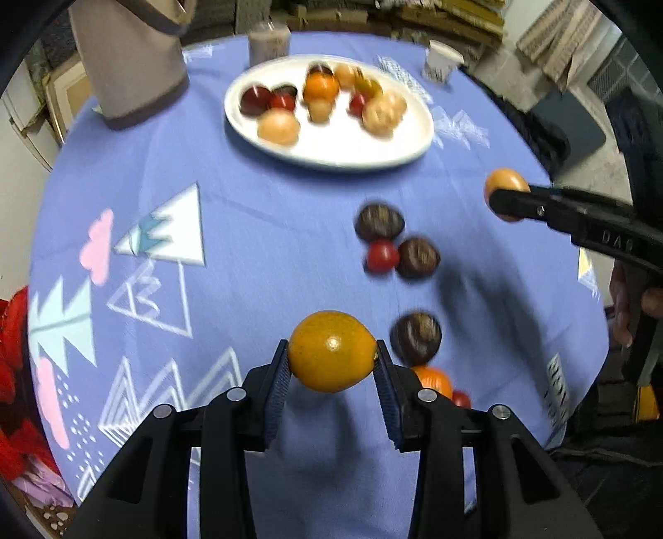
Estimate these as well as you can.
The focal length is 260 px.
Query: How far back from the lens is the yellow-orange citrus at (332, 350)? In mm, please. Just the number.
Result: 95
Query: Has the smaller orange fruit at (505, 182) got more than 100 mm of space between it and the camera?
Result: yes
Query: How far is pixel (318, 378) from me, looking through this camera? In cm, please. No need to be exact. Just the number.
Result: 10
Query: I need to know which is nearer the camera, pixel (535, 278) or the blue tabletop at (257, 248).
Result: blue tabletop at (257, 248)
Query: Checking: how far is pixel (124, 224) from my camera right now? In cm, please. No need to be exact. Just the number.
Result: 19
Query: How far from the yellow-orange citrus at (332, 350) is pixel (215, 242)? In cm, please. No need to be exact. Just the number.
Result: 16
